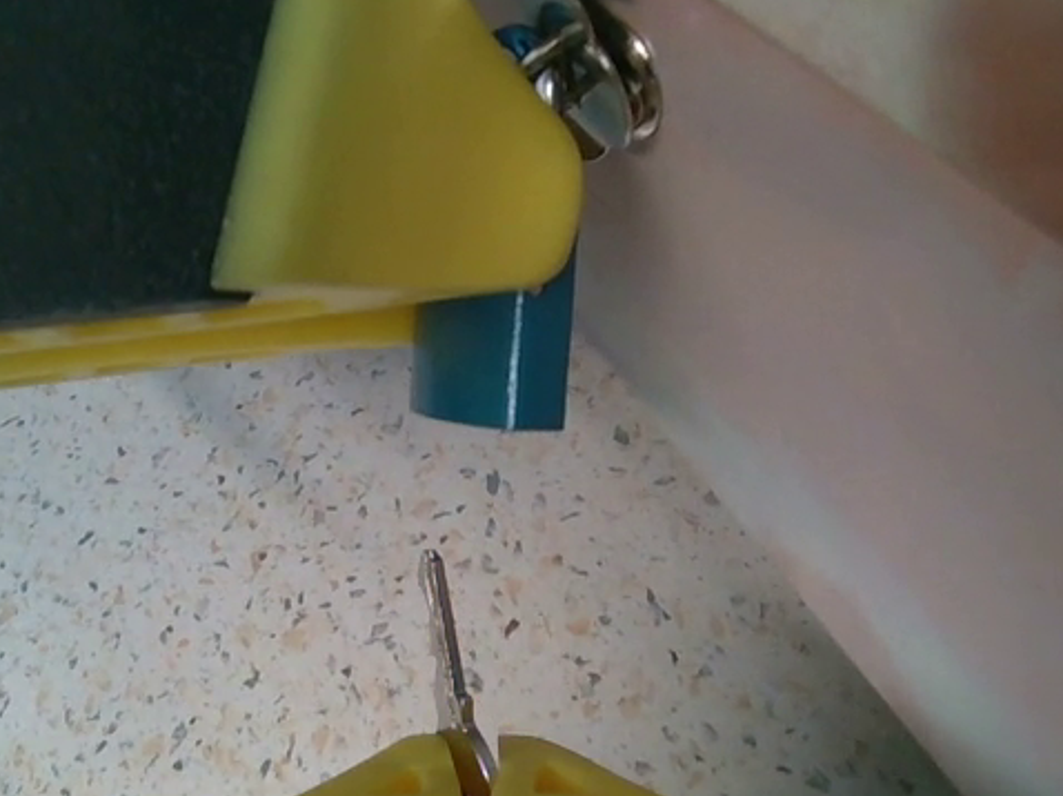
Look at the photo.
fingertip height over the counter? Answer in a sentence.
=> The fingertips are 0.056 meters off the counter.
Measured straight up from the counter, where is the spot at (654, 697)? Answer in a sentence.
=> The spot at (654, 697) is 0.000 meters above the counter.
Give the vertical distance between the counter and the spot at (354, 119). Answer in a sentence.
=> Measured up from the counter, the spot at (354, 119) is at 0.110 meters.
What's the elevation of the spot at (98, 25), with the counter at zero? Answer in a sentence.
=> Relative to the counter, the height of the spot at (98, 25) is 0.123 meters.
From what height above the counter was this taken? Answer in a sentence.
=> The lens's height over the counter is 0.151 meters.
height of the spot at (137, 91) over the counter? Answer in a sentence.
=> The spot at (137, 91) is 0.120 meters above the counter.
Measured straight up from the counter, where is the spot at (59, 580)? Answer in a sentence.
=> Measured up from the counter, the spot at (59, 580) is at 0.000 meters.
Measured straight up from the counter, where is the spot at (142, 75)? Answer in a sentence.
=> The spot at (142, 75) is 0.120 meters above the counter.
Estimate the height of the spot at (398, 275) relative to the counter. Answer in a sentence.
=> Measured up from the counter, the spot at (398, 275) is at 0.099 meters.
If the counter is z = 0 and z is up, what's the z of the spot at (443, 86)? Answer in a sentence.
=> The spot at (443, 86) is 0.105 meters above the counter.
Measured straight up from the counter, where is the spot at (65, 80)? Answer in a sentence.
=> Measured up from the counter, the spot at (65, 80) is at 0.123 meters.
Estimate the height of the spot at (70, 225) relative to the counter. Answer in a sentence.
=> Relative to the counter, the height of the spot at (70, 225) is 0.118 meters.
